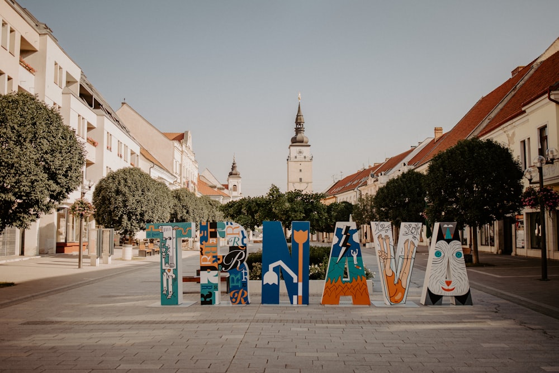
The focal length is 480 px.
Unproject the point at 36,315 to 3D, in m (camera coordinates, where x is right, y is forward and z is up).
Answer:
(-5.45, 10.73, -2.88)

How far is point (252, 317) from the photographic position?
407 inches

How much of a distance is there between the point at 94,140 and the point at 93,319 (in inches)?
1211

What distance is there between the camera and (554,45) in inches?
1296

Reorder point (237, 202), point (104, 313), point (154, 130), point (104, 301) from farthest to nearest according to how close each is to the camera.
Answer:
point (154, 130) → point (237, 202) → point (104, 301) → point (104, 313)

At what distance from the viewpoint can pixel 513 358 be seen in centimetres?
700

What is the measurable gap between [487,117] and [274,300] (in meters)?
30.4

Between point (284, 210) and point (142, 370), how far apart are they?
40.3ft

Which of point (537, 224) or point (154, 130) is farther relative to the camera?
point (154, 130)

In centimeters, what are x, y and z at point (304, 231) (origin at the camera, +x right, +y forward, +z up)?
(63, 1194, -111)

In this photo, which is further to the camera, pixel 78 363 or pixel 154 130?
pixel 154 130

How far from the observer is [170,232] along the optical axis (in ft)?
39.0

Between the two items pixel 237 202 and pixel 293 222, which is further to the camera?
pixel 237 202

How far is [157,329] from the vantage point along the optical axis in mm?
9258

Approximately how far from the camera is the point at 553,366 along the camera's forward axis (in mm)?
6590

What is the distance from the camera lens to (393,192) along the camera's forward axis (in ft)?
140

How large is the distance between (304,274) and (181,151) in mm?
61982

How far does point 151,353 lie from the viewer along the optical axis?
7375 millimetres

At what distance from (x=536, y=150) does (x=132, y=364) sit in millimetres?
26461

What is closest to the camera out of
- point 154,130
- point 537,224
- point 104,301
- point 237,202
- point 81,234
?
point 104,301

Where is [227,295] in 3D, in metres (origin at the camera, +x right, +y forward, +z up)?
(-1.50, 13.90, -3.16)

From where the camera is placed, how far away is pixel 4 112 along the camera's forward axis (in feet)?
49.9

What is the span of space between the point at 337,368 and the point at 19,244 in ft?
92.1
